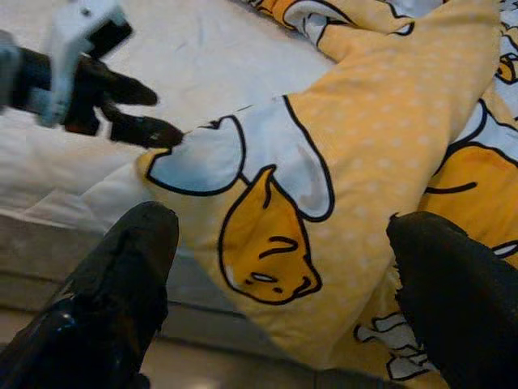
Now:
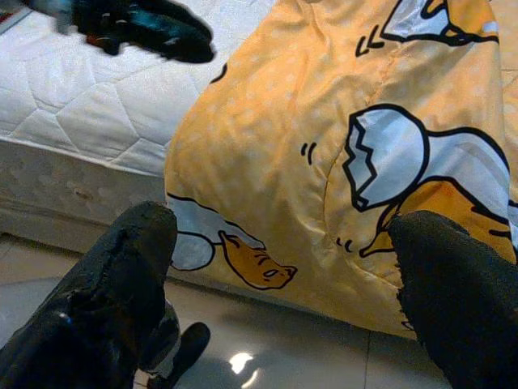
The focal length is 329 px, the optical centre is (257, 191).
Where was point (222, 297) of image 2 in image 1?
[163, 343]
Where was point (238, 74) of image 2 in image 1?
hidden
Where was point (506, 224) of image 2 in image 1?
hidden
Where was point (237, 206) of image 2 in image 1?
hidden
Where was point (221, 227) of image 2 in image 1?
hidden
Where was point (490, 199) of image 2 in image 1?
hidden
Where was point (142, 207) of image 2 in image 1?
on the gripper
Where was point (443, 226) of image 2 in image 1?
on the gripper
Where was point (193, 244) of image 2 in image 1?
hidden
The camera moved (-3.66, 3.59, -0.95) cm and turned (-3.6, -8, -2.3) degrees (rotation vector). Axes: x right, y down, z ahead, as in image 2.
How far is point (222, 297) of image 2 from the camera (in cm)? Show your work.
Same point in image 1: (163, 343)
Lens distortion: small
Without the rotation = (163, 343) rotated by (3.6, 8, 2.3) degrees = (208, 312)
Parallax in y = 312 - 297 = 15 px
Pixels from centre = 312 - 191 = 121 px
Depth = (focal length * move down - pixels from centre * move ahead) / parallax = (329 * 3.59 - 121 * (-0.95)) / 15 = (1181.11 - (-114.95)) / 15 = 1296.06 / 15 = 86.4 cm
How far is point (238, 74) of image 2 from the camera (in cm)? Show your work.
Same point in image 1: hidden, so can't triangulate
Estimated depth: about 42.9 cm
